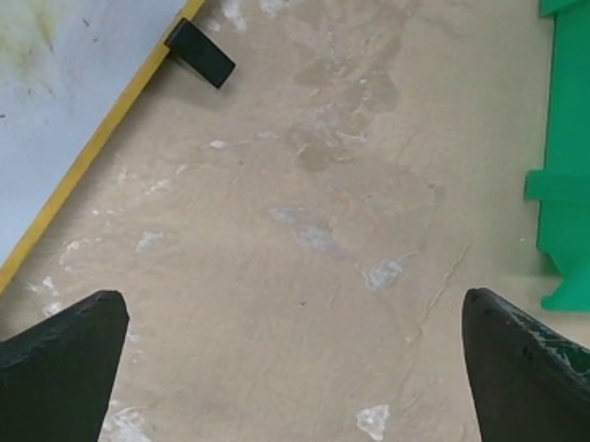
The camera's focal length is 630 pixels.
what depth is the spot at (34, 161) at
Close to 23.7 cm.
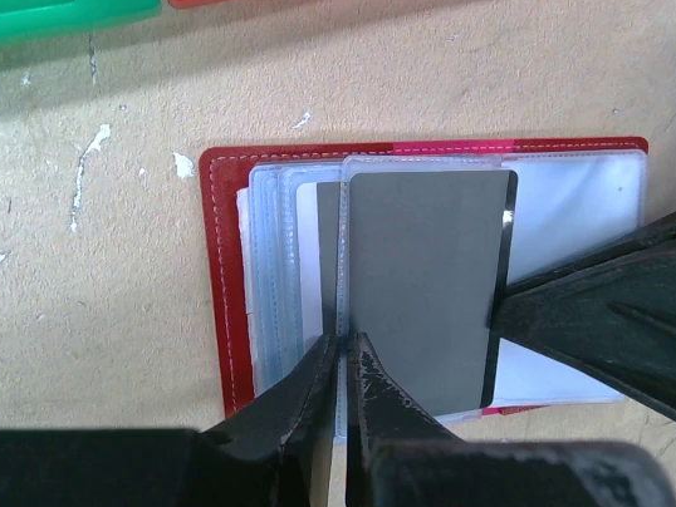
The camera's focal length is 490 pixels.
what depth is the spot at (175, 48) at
Close to 13.4 cm.
